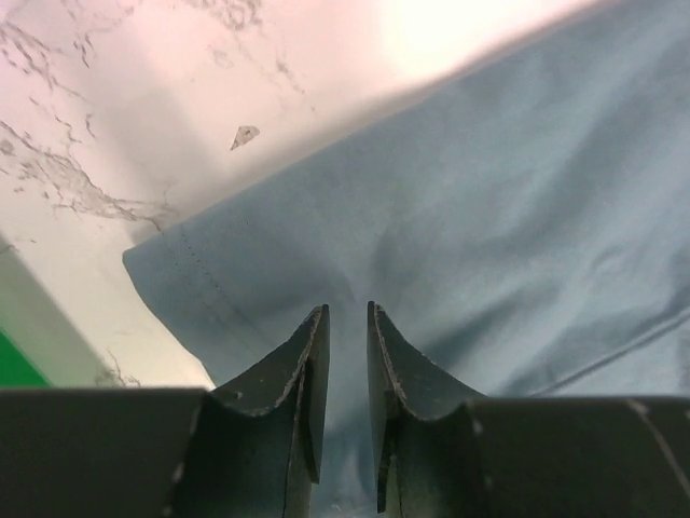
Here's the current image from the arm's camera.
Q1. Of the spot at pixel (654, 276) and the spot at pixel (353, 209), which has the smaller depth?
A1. I'd say the spot at pixel (353, 209).

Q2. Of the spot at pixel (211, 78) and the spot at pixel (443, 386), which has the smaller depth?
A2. I'd say the spot at pixel (443, 386).

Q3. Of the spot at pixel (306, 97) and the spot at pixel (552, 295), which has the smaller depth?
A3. I'd say the spot at pixel (306, 97).

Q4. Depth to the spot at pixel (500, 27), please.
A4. Roughly 15.3 centimeters from the viewpoint.

